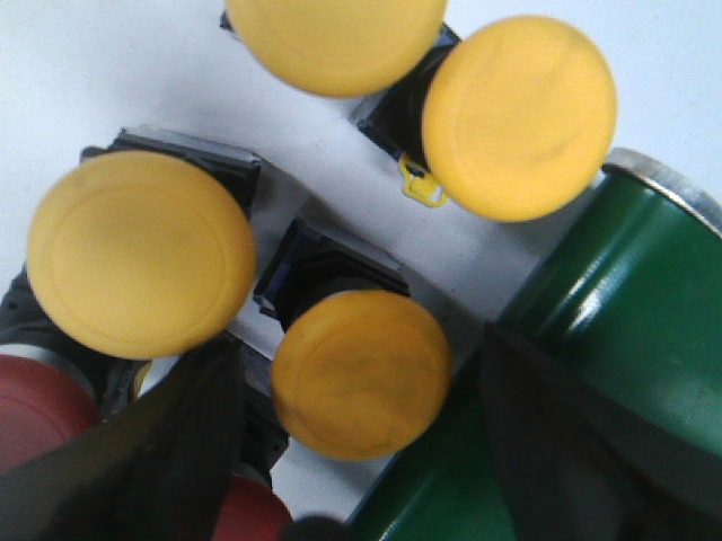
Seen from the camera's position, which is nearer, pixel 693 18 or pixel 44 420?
pixel 44 420

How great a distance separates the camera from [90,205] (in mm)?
94

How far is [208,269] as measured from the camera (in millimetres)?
100

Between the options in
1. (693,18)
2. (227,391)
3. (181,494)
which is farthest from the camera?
(693,18)

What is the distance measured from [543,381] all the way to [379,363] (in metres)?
0.03

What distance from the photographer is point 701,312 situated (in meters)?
0.13

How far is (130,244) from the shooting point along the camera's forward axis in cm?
9.6

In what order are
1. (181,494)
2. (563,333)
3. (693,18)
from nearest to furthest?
(181,494)
(563,333)
(693,18)

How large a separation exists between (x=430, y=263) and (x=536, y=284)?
61 millimetres

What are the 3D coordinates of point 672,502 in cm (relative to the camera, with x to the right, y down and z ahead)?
(3.4, 2.8, 6.1)

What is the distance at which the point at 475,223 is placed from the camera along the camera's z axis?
7.42 inches

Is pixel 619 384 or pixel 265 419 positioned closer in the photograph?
pixel 619 384

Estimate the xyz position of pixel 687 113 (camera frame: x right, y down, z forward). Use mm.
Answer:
(112, -45, 192)

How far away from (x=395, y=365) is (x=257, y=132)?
8.9 cm

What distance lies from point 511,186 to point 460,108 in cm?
1.8

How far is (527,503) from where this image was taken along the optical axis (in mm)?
97

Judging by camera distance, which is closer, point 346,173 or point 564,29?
point 564,29

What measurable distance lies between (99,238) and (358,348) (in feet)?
0.17

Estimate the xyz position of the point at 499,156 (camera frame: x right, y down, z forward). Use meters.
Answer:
(0.026, -0.017, 0.105)

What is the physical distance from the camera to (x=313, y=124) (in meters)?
0.17

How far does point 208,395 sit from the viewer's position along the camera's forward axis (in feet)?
0.32

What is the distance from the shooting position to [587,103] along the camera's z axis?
104 mm
